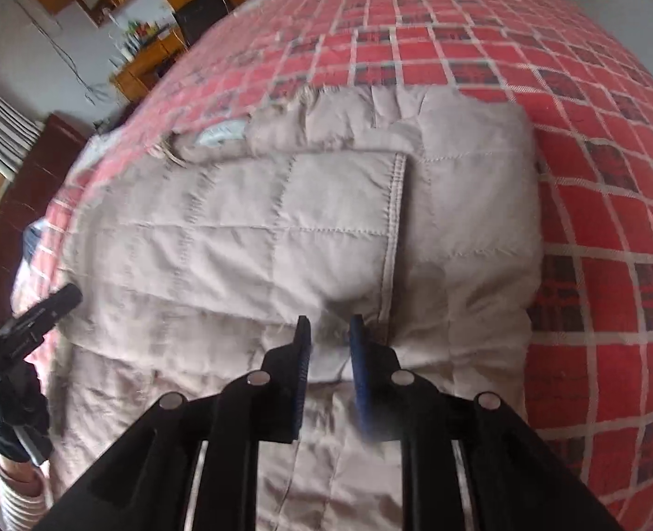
In camera coordinates, the spot at <383, 24> has a depth of 26 centimeters.
The spot at <442, 343> is at a depth of 11 centimeters.
The spot at <359, 105> has a depth from the camera of 19 centimeters.
For the spot at <249, 466> versus the spot at <216, 387>, the deeper object is the spot at <216, 387>.
The camera sees the spot at <136, 269> at a depth of 18 centimeters.
The camera sees the spot at <372, 101> at a depth of 18 centimeters.
A string stretched from the spot at <383, 24> to the spot at <372, 101> would measure 21 centimeters.
